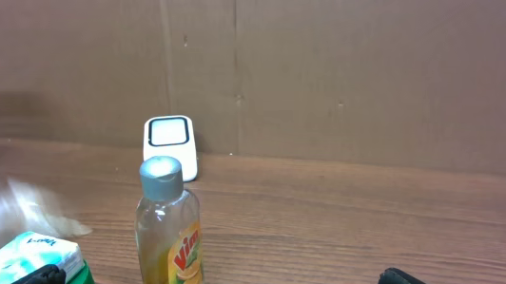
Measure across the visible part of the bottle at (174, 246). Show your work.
Actual size ≈ 5.0 cm
Edge pixels: (138, 250), (200, 244)
Size in the image = √((200 - 138)² + (250 - 244)²) = 62 px
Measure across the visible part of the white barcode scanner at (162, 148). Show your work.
Actual size ≈ 8.9 cm
Edge pixels: (144, 148), (195, 148)
Size in the image = 195 - 144 = 51 px
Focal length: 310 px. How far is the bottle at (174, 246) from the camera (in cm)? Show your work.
Distance from the camera = focal length · actual size / size in the image = 310 · 5.0 / 62 = 25.0 cm
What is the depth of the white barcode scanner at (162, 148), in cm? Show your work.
Distance from the camera = focal length · actual size / size in the image = 310 · 8.9 / 51 = 54.1 cm
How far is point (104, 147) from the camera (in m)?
0.718
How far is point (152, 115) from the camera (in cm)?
67.3
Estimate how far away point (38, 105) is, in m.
0.747
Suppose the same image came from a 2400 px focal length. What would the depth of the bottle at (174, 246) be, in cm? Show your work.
Distance from the camera = focal length · actual size / size in the image = 2400 · 5.0 / 62 = 193.5 cm
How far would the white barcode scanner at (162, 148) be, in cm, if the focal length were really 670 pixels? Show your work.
Distance from the camera = focal length · actual size / size in the image = 670 · 8.9 / 51 = 116.9 cm
